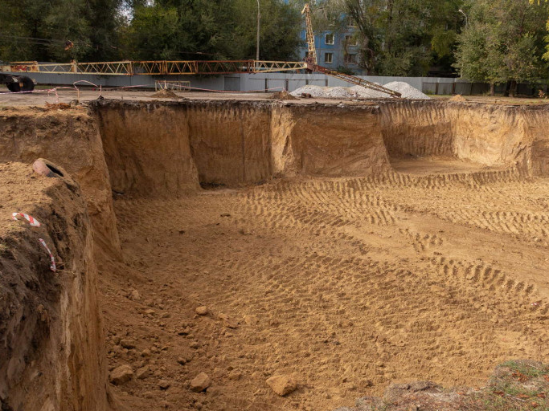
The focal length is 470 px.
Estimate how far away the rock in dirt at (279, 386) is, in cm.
576.6
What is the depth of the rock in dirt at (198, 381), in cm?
564.5
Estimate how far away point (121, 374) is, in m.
5.445
